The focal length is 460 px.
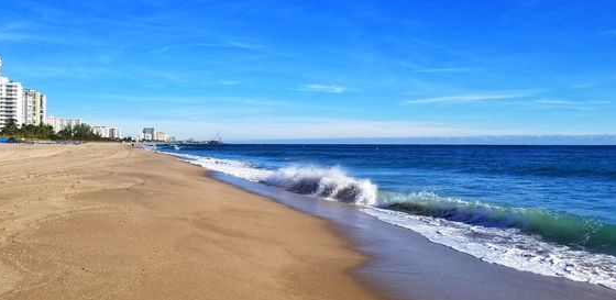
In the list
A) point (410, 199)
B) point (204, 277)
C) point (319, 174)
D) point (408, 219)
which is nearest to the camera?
point (204, 277)

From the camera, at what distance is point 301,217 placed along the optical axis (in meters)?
12.3

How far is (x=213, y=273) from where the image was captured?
6.05 meters

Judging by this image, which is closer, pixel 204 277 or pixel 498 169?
pixel 204 277

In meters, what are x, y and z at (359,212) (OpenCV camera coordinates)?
(1.55, 1.90, 13.96)

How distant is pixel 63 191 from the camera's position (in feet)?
44.4

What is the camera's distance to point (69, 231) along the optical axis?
26.2 feet

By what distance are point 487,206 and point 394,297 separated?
31.1ft

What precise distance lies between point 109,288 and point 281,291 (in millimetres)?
1928

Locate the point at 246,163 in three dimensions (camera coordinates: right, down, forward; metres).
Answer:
(-6.30, 1.37, 47.67)

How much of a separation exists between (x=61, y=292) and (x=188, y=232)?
3.92m

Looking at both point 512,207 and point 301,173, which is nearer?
point 512,207

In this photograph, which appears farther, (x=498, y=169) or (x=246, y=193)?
(x=498, y=169)

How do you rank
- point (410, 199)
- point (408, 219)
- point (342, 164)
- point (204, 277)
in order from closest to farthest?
1. point (204, 277)
2. point (408, 219)
3. point (410, 199)
4. point (342, 164)

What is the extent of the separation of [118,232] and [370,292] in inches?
188

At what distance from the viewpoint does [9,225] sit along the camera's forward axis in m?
8.10

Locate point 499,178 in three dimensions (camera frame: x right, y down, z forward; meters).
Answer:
(12.06, 1.80, 29.05)

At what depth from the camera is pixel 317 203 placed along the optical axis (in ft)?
52.6

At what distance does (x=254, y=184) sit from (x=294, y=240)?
1474 cm

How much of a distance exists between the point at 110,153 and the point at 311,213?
49.8 metres

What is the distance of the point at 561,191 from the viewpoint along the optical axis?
68.7 feet

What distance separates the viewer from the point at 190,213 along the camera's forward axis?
1118cm

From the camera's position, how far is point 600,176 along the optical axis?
31682 mm
